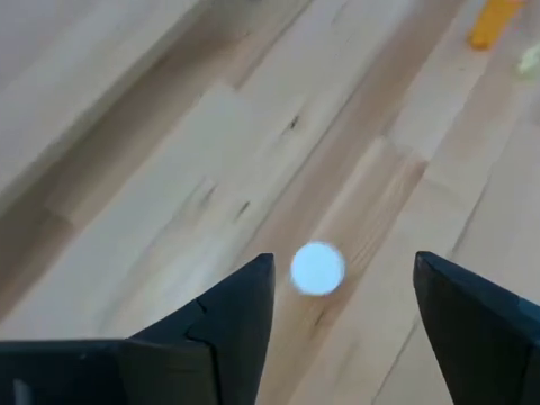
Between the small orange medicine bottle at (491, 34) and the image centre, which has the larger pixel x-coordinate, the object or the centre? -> The object
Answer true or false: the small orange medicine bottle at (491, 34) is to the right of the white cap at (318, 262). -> True
